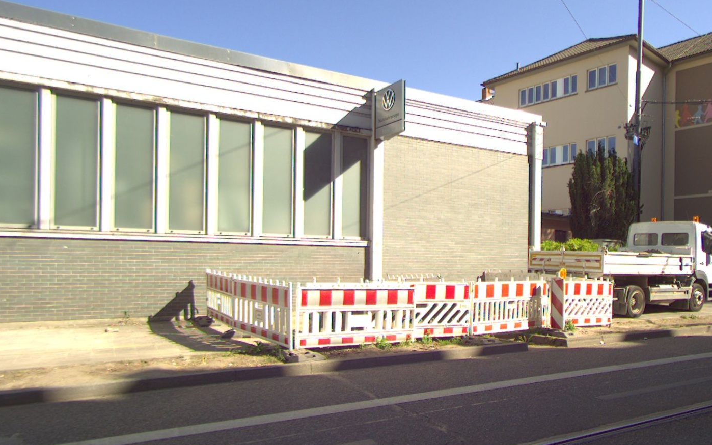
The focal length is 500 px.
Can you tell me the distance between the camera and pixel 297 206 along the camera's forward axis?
41.0ft

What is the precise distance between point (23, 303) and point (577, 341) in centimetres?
1047

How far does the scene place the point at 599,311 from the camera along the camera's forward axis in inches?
430

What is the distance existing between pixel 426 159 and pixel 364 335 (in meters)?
7.13

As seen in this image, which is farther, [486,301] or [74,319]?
[486,301]

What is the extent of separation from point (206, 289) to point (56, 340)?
318 centimetres

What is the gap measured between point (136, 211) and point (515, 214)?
10.7 meters

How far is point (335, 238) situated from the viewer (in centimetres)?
1286

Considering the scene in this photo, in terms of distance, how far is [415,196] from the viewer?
14038 millimetres

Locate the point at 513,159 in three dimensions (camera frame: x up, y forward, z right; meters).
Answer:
(1.93, 15.73, 4.98)

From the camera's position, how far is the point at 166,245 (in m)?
11.1

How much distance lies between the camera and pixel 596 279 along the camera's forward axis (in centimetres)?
1109

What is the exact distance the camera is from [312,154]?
1280 centimetres

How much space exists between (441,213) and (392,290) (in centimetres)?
637

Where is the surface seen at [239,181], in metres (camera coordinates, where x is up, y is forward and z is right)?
(0.91, 11.98, -2.70)

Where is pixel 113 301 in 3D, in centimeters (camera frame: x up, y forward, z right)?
(-158, 1063, -498)

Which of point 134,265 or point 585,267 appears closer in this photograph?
point 134,265

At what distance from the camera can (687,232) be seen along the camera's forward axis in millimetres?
14492

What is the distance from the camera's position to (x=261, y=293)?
27.1ft

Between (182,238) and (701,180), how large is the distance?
31495mm

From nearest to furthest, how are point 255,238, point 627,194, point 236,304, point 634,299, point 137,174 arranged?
point 236,304, point 137,174, point 255,238, point 634,299, point 627,194

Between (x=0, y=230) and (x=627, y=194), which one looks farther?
(x=627, y=194)

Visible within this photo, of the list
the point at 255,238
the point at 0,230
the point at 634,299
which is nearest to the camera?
the point at 0,230
